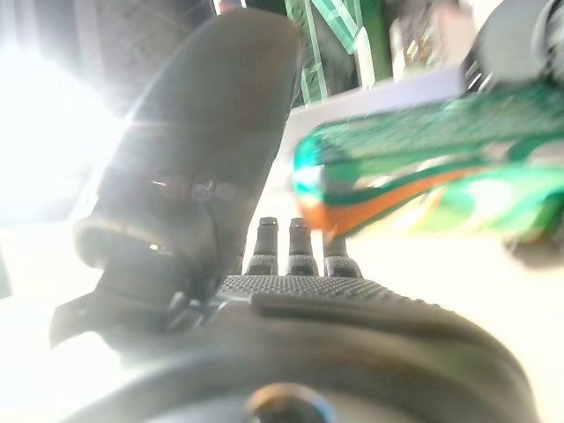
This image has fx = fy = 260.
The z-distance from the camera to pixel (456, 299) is 0.255 metres.
